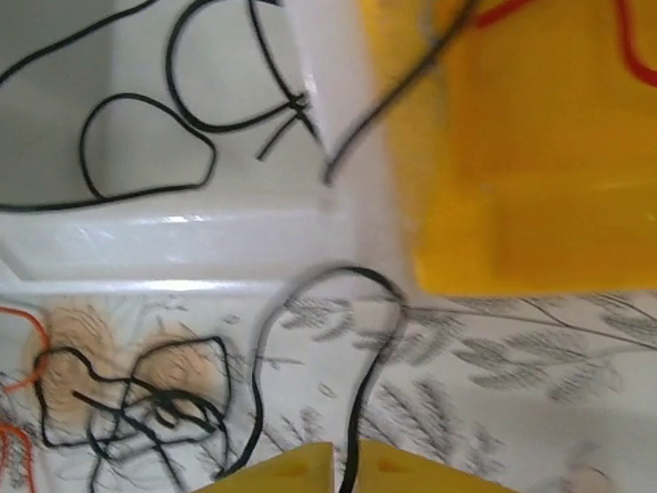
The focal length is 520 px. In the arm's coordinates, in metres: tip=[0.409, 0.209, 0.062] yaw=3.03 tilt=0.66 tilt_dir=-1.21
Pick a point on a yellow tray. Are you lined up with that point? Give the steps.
Yellow tray: pixel (578, 176)
Where the gripper would land if it went straight down: (399, 425)
Error right in the picture: about 0.043 m
Error up in the picture: about 0.048 m
Picture right, in the arm's axes = (cos(yaw), sin(yaw)) = (cos(3.03), sin(3.03)) = (-0.994, 0.111)
Picture up, in the arm's axes = (-sin(yaw), cos(yaw)) = (-0.111, -0.994)
Move = error right * picture right + error up * picture up = 0.043 * (-0.994, 0.111) + 0.048 * (-0.111, -0.994) = (-0.048, -0.043) m
Goal = tip + move = (0.409, 0.209) + (-0.048, -0.043) = (0.361, 0.166) m
Distance to move = sqrt((-0.048)^2 + (-0.043)^2) = 0.064 m
Lined up (within 0.02 m)? 0.064 >= 0.02, so no
